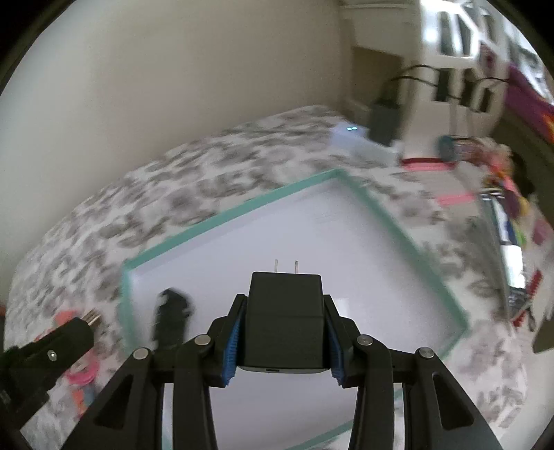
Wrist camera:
**Say the depth of pixel 363,349.**
Roughly 7.0 centimetres

**Say the depth of pixel 163,205.**
Roughly 28.9 centimetres

**Say the depth of pixel 121,179.**
Roughly 37.1 centimetres

**Say the depth of pixel 306,97.**
Roughly 43.7 centimetres

**Say the depth of pixel 153,357.**
Roughly 6.6 centimetres

**Say the depth of pixel 196,213.**
Roughly 27.2 centimetres

**Checking: how far is pixel 428,343 from my camera right now?**
Roughly 15.0 centimetres

**Pixel 196,213 to pixel 163,205, how far?**
Roughly 7.1 centimetres

